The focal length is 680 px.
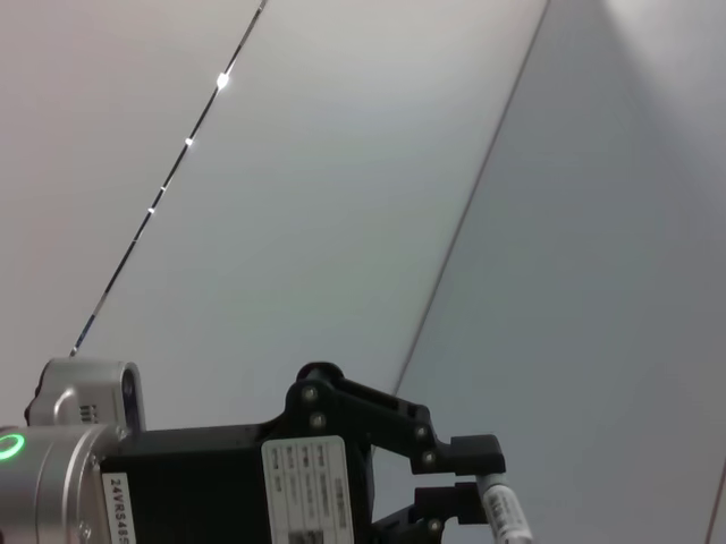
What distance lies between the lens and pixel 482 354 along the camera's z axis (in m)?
0.762

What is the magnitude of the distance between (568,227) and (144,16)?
1.655 feet

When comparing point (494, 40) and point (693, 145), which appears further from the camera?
point (494, 40)

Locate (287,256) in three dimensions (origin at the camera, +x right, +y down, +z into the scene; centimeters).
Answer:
(-9.5, -1.9, 78.4)

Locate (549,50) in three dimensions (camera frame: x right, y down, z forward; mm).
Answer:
(245, -306, 949)

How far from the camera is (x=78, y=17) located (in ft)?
2.273

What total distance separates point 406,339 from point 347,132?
26.6 centimetres

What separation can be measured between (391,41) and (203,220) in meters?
0.344

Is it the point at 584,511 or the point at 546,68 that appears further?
the point at 546,68

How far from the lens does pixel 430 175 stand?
891 mm

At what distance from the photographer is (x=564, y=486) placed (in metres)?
0.605

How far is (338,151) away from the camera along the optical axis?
2.716 feet

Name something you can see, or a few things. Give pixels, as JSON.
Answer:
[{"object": "pen", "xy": [506, 521]}]

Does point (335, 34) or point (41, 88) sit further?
point (335, 34)

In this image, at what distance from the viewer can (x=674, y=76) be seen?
74.3cm

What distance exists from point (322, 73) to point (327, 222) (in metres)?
0.181

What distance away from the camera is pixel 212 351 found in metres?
0.732

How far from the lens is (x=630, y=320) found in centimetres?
63.8
